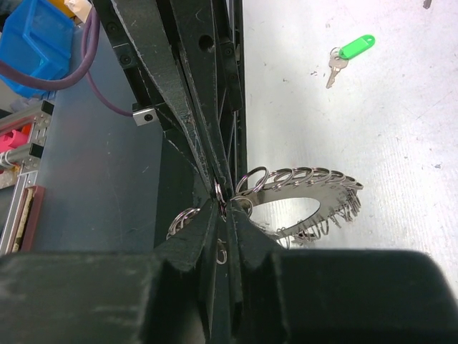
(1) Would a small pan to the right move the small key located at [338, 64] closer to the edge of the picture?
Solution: No.
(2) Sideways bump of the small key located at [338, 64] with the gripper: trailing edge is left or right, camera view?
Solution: Left.
